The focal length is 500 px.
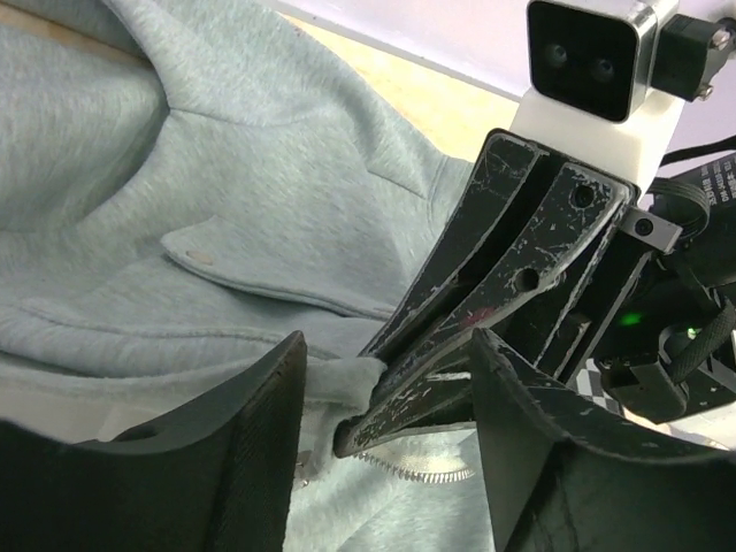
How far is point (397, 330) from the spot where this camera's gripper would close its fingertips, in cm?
1.9

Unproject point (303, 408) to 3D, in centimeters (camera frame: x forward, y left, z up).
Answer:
(15.0, 1.9, -4.0)

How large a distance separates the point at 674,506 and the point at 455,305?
0.414 ft

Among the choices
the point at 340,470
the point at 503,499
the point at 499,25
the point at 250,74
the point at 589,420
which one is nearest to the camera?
the point at 589,420

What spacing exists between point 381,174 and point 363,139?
0.037m

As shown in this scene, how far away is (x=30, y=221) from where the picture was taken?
274 millimetres

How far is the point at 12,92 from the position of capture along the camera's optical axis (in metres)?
0.263

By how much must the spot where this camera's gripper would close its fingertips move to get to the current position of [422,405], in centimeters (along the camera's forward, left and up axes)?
(2.5, -1.2, -2.6)

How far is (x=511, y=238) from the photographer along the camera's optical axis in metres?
0.178

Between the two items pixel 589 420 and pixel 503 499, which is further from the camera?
pixel 503 499

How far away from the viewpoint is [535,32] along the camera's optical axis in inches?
6.61

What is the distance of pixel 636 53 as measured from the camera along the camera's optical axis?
0.482 feet

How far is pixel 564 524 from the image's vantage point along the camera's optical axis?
0.223 ft

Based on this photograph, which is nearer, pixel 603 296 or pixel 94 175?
pixel 603 296

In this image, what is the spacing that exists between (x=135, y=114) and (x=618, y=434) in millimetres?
321

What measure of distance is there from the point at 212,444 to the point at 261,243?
0.866ft

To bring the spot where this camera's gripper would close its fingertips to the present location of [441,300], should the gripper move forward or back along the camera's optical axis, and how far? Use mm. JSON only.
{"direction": "forward", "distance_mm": 22}

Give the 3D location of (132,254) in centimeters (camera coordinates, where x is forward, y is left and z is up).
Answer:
(30.2, 14.0, 1.3)

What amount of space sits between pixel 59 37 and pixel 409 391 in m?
0.357

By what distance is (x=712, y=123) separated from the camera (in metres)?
0.818

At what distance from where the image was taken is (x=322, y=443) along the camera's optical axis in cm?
15.3

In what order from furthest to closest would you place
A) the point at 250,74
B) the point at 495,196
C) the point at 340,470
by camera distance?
the point at 250,74
the point at 340,470
the point at 495,196

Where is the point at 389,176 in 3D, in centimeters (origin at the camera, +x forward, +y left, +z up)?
(50.1, -2.2, 10.0)

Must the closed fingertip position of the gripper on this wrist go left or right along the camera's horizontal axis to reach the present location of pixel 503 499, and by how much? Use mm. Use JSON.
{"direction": "right", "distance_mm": 22}

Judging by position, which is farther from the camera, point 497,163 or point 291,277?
point 291,277

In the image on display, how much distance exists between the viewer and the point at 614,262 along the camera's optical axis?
17.7 centimetres

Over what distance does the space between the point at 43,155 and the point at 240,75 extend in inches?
7.12
